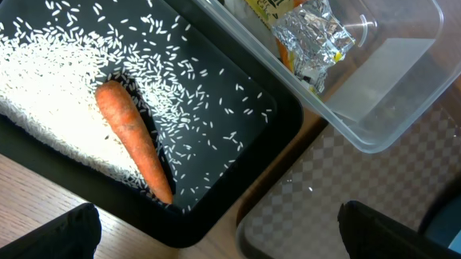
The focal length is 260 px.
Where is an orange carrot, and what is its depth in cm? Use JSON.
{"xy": [115, 103], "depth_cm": 21.8}
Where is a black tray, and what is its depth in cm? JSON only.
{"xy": [179, 229], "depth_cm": 28.3}
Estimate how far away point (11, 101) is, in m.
0.23
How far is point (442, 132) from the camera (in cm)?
31.3
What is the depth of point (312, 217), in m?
0.32
